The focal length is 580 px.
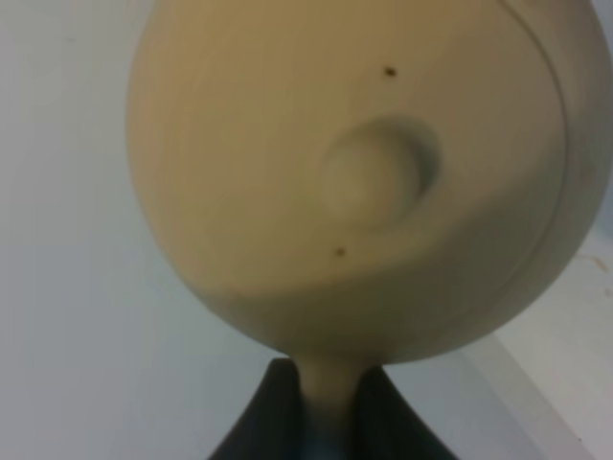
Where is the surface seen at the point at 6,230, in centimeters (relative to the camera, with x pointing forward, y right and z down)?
(35.9, -18.7, -0.2)

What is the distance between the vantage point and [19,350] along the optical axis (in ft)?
1.175

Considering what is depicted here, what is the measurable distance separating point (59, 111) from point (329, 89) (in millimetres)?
323

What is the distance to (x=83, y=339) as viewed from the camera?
363 mm

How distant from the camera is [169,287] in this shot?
36.5 cm

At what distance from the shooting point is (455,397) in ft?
1.215

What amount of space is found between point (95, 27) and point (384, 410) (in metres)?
0.355

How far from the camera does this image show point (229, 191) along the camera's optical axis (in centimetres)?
10.0

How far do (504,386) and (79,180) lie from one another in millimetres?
288

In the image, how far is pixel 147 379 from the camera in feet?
1.197

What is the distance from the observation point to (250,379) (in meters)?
0.362

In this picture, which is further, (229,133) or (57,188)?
(57,188)

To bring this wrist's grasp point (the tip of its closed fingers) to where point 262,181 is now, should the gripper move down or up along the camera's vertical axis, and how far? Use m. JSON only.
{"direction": "up", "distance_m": 0.039}

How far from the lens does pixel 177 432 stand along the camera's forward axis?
366 mm

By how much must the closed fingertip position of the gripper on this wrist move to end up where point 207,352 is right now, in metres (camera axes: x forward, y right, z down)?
(0.240, -0.069, 0.044)

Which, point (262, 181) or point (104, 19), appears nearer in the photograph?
point (262, 181)

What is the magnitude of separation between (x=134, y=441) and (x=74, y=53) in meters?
0.248

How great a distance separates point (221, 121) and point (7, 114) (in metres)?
0.323

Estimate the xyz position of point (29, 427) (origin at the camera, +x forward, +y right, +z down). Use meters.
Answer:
(0.368, -0.177, 0.122)

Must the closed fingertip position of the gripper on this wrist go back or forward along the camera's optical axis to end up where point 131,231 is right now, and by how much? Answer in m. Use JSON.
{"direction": "forward", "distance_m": 0.241}

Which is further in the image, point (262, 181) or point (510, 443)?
point (510, 443)

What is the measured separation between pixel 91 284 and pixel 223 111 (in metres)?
0.297

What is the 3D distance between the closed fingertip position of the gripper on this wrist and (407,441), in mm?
38

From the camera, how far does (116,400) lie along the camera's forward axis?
366 millimetres

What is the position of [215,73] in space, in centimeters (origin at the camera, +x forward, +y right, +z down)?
(9.6, -1.6, -2.6)
